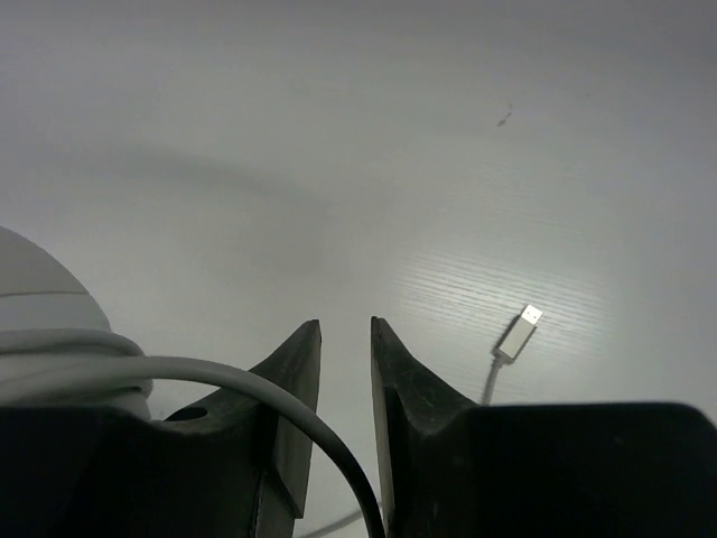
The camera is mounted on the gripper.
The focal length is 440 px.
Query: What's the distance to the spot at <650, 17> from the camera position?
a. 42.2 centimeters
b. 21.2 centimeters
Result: a
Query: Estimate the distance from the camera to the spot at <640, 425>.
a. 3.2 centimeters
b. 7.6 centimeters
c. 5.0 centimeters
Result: a
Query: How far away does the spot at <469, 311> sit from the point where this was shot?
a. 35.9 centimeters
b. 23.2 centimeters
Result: a
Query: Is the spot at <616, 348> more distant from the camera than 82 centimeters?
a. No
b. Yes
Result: a
